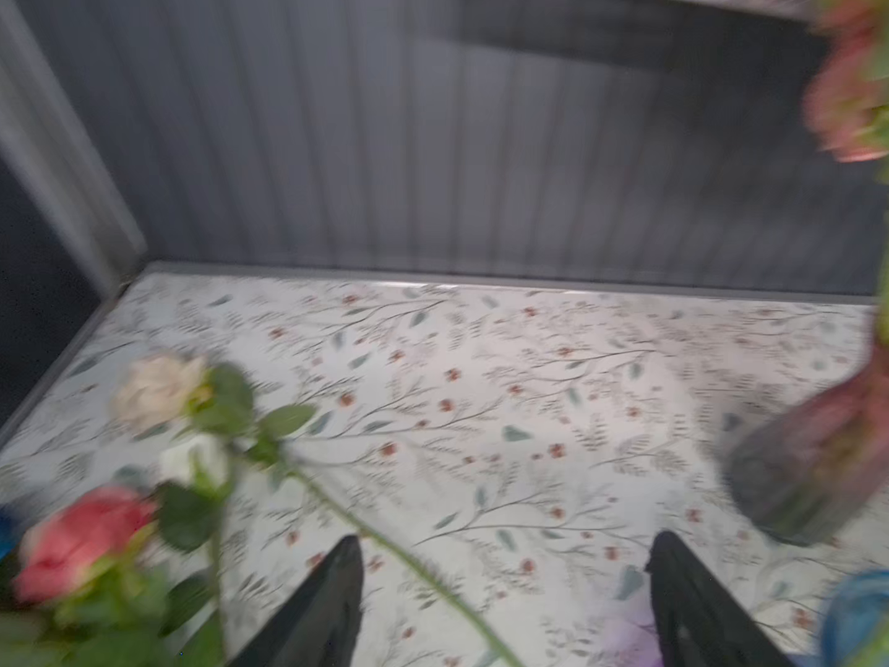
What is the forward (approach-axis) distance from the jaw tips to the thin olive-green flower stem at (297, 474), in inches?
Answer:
8.9 in.
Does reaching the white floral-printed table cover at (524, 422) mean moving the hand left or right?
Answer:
Right.
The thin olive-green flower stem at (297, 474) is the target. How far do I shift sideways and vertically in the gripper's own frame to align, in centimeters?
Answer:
19.0 cm left; 20.6 cm down.
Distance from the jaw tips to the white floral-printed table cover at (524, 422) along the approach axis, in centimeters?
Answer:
29.7 cm.
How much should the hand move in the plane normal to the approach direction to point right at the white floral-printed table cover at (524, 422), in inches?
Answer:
1.0 in right; 8.3 in down.
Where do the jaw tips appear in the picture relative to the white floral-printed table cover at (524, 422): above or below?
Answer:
Below.
